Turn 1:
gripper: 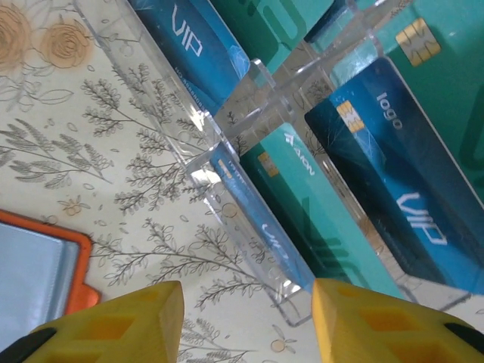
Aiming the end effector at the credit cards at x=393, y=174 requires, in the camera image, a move up.
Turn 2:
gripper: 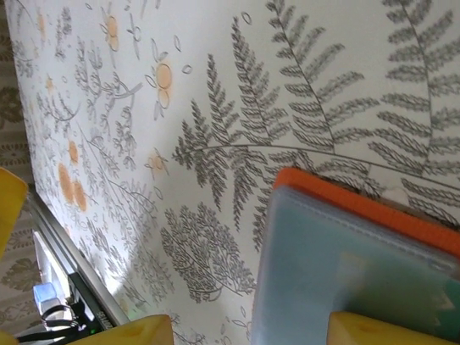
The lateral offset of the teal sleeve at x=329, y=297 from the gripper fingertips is one inch to the right.
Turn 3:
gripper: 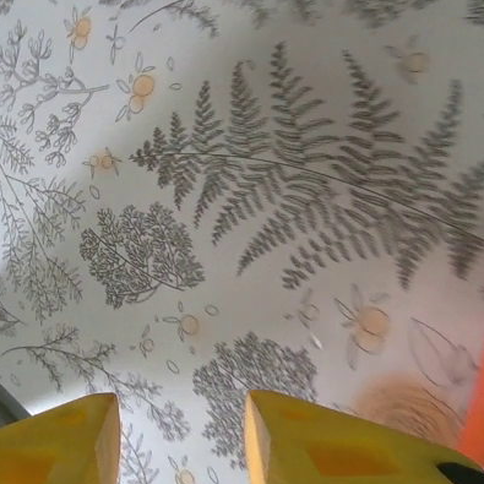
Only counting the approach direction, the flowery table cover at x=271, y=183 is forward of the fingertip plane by five inches.
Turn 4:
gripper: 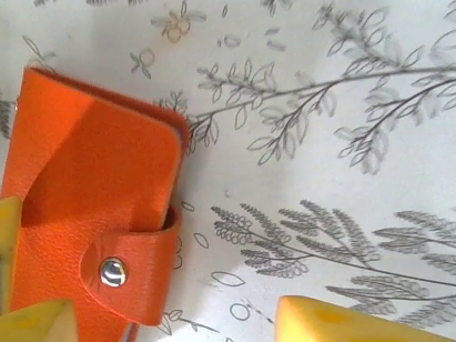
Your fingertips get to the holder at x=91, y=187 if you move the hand one inch to the left, zero inches up and two inches forward.
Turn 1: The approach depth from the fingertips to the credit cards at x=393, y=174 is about one inch.
